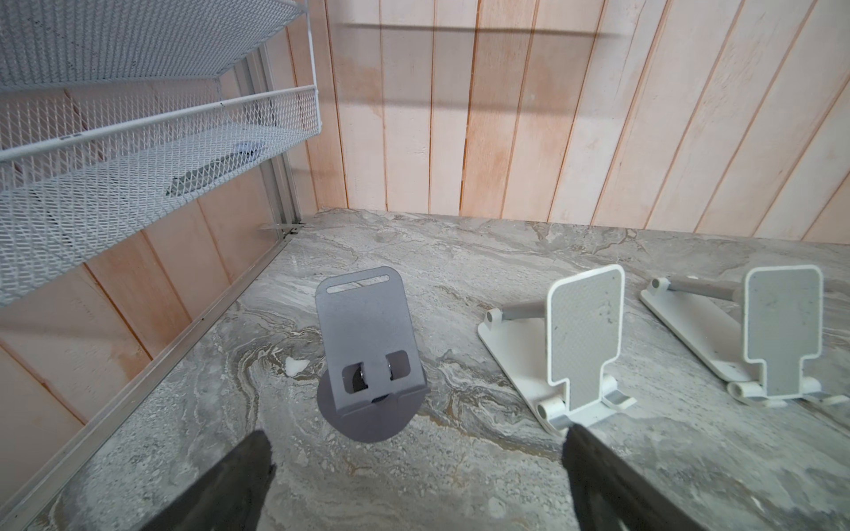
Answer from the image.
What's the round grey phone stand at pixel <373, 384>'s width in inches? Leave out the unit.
2.3
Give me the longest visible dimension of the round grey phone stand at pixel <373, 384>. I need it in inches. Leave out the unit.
4.5
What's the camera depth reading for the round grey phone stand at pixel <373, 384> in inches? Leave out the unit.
7.5
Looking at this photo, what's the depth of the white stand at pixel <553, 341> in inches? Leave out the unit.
7.5
